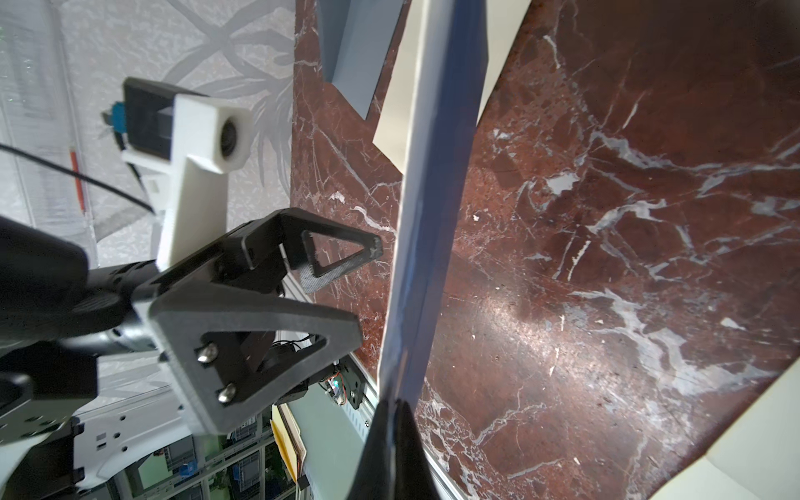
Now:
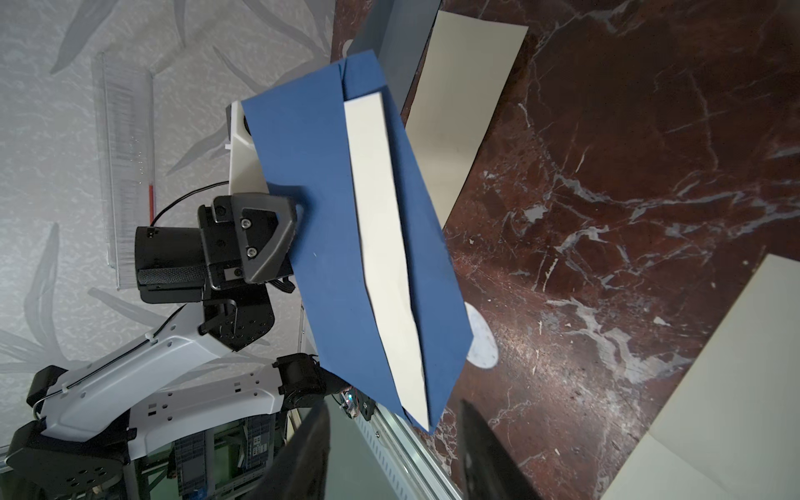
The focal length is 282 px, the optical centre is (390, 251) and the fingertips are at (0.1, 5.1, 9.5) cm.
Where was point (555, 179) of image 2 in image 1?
[593, 138]
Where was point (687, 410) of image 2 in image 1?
[762, 435]
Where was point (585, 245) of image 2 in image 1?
[630, 225]
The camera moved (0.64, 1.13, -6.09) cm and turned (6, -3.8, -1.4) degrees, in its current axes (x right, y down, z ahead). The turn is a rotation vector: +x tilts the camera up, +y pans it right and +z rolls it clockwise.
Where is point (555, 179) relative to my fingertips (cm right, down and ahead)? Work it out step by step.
Same point in image 1: (593, 138)
Lens distortion: small
Without the rotation = (593, 138) rotated by (-6, 3.8, 1.4) degrees = (617, 171)
Shift in x = 617 - 555 = 62 px
Pixels from centre = 617 - 390 = 227 px
Depth = (focal length · move right - pixels from centre · move ahead) / shift = (282 · 0.64 - 227 · (-6.09)) / 62 = (180.48 - (-1382.43)) / 62 = 1562.91 / 62 = 25.2 cm
Right of the camera ≈ 14.8 cm
Down from the camera ≈ -6.1 cm
From the fingertips = (right, down, depth) - fingertips = (14.8, -6.1, 25.2) - (0.1, 5.1, 9.5) = (14.7, -11.2, 15.7) cm
Between the fingers? no
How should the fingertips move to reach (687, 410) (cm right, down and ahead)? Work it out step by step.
Same point in image 1: (762, 435)
Lens distortion: small
Without the rotation = (762, 435) rotated by (-6, 3.8, 1.4) degrees = (850, 515)
Shift in x = 850 - 687 = 163 px
Pixels from centre = 850 - 390 = 460 px
Depth = (focal length · move right - pixels from centre · move ahead) / shift = (282 · 0.64 - 460 · (-6.09)) / 163 = (180.48 - (-2801.4)) / 163 = 2981.88 / 163 = 18.3 cm
Right of the camera ≈ 19.4 cm
Down from the camera ≈ 9.6 cm
From the fingertips = (right, down, depth) - fingertips = (19.4, 9.6, 18.3) - (0.1, 5.1, 9.5) = (19.3, 4.5, 8.8) cm
Between the fingers? no
